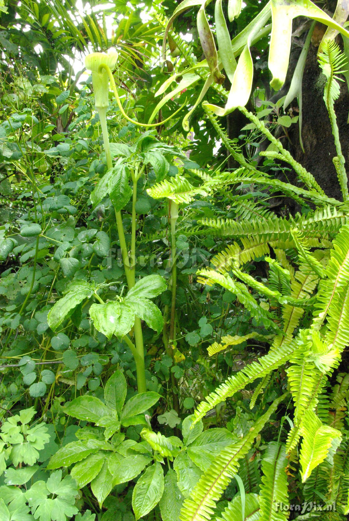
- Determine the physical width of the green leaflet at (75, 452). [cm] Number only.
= 3.2
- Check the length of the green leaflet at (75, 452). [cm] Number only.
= 9.3
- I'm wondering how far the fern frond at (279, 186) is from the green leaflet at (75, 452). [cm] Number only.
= 54.1
